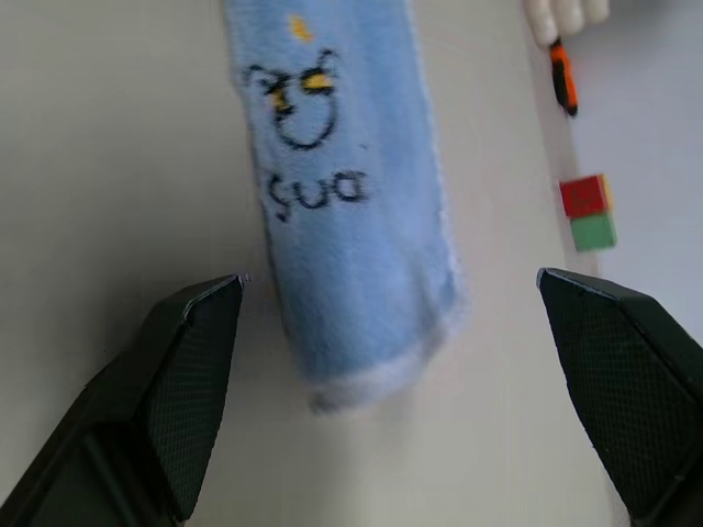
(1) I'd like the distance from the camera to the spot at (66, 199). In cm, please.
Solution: 8
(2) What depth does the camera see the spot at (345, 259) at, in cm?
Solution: 11
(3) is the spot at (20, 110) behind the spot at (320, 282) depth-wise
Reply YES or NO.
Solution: NO
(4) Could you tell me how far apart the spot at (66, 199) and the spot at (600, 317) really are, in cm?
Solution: 10
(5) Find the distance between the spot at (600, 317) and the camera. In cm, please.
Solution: 8
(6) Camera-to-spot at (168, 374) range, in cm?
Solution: 6
